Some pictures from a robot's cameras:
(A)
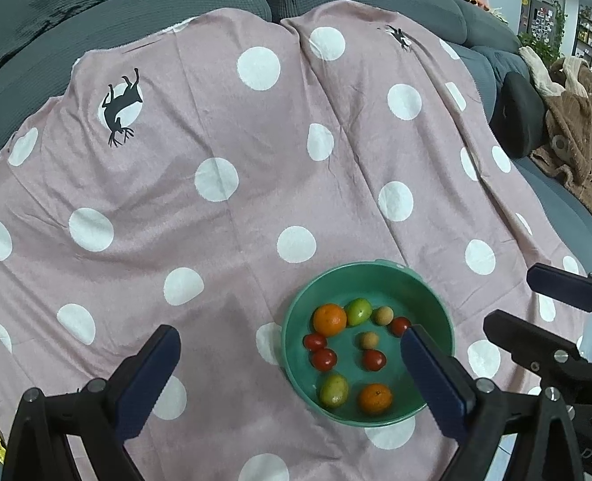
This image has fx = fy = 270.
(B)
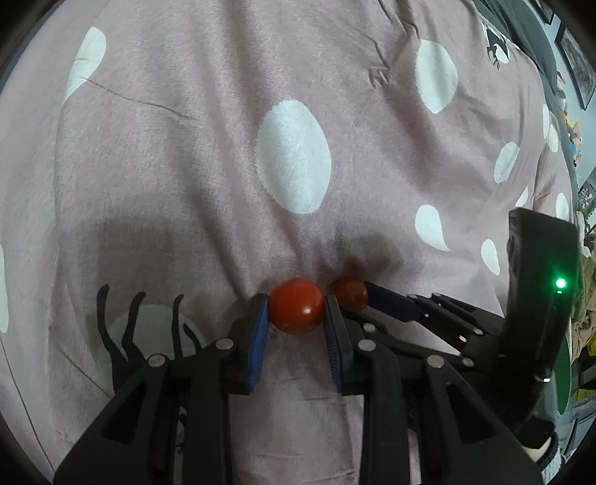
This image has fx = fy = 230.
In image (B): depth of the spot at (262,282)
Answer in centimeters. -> about 13 centimeters
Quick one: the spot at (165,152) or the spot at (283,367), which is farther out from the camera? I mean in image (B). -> the spot at (283,367)
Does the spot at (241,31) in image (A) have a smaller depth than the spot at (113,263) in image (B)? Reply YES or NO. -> NO
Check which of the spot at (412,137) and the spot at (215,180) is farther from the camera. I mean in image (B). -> the spot at (412,137)
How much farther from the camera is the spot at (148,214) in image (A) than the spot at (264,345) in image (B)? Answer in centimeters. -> 25 centimeters
